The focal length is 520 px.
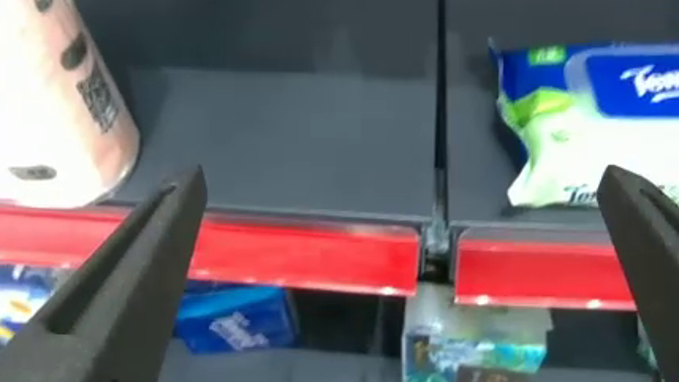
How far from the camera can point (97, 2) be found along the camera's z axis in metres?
0.476

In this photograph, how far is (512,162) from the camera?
0.323 meters

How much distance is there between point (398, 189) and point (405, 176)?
1.1 cm

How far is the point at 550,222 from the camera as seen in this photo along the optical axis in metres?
0.292

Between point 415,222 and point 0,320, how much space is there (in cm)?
53.8

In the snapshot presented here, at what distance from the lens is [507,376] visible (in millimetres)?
517

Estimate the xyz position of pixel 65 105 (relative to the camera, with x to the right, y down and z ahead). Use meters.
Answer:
(-0.144, -0.045, 0.278)

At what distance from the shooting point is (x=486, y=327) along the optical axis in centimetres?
47.1

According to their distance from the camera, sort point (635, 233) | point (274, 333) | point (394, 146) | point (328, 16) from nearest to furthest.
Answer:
point (635, 233), point (394, 146), point (328, 16), point (274, 333)

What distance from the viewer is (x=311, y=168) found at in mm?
332

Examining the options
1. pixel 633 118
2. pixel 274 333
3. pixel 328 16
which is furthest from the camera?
pixel 274 333

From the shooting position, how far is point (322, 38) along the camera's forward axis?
0.415 metres

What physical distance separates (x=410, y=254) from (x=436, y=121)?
11.3 cm

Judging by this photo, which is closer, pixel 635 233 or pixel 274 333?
pixel 635 233

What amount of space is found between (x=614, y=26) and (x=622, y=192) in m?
0.349

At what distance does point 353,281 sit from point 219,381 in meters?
0.430

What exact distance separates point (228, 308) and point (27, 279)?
0.684 feet

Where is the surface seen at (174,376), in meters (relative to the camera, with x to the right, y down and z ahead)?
(-0.212, 0.240, 0.671)

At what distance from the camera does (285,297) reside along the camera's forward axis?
0.612 meters

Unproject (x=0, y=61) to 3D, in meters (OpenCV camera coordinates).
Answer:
(-0.160, -0.062, 0.251)

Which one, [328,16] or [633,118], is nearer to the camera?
[633,118]

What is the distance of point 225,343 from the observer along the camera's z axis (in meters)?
0.663
